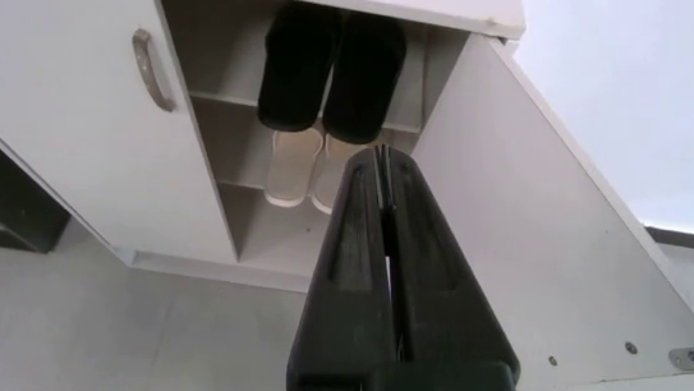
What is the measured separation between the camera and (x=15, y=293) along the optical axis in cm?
99.6

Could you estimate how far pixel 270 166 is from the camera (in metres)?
0.75

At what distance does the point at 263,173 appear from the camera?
77.1 centimetres

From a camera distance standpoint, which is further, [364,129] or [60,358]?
[60,358]

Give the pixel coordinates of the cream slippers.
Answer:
(302, 164)

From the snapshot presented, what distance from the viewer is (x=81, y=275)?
3.371 feet

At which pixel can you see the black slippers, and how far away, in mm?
(326,69), 557 mm

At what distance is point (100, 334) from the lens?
0.98 meters

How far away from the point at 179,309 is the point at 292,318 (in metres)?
0.27

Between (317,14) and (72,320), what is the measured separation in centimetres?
91.6

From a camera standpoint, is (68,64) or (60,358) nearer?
(68,64)

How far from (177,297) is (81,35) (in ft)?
2.53

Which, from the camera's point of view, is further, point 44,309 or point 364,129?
point 44,309

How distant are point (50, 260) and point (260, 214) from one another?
1.761 ft

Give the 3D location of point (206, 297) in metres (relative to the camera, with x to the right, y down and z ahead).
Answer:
(-0.346, 0.251, 1.041)

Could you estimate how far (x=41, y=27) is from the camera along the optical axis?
0.39 m

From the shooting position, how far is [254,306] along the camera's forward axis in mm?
1044

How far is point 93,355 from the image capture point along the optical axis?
0.96m

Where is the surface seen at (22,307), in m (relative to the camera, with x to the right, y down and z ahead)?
(-0.760, 0.262, 0.986)
